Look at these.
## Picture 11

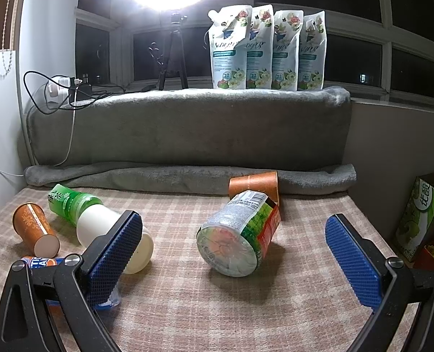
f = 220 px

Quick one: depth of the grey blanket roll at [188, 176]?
About 43.7 centimeters.
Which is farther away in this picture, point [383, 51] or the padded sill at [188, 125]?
Point [383, 51] is the more distant one.
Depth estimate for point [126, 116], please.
Estimated at 43.2 centimeters.
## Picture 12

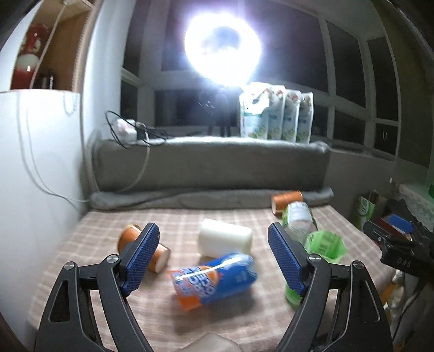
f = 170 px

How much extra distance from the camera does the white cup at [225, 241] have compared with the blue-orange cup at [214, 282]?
The white cup at [225, 241] is farther by 8.2 centimeters.
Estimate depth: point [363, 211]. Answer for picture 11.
Somewhere near 50.0 centimeters.
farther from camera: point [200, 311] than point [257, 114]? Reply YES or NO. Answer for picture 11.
NO
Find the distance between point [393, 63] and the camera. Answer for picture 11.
Its depth is about 91.1 centimeters.
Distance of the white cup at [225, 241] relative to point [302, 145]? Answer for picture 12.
Just about 41.5 centimeters.
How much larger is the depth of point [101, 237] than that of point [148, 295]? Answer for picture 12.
My estimate is 11.4 centimeters.
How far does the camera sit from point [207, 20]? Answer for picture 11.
Its depth is about 94.2 centimeters.
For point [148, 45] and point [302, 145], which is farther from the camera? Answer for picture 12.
I'd go with point [148, 45].
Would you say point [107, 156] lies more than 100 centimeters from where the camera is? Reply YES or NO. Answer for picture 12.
NO
